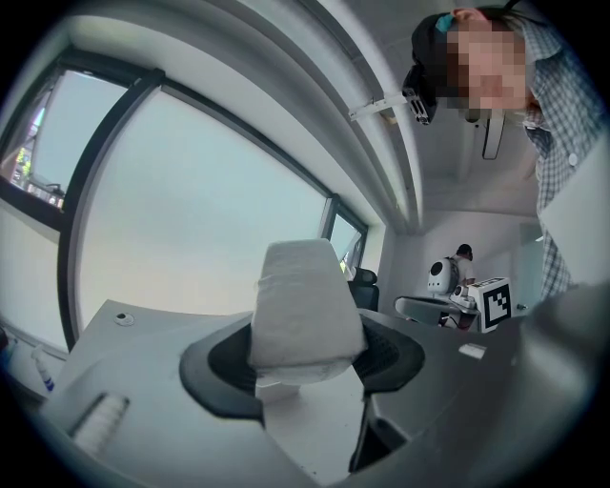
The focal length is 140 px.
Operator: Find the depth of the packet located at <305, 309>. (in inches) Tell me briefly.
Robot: Looks like 3.2 inches.
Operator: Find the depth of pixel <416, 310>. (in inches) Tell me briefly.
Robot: Looks like 7.0 inches.
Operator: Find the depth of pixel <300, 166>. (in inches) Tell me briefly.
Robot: Looks like 41.0 inches.
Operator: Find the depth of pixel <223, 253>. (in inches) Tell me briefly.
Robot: Looks like 31.3 inches.
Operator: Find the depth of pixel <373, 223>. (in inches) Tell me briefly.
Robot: Looks like 72.1 inches.
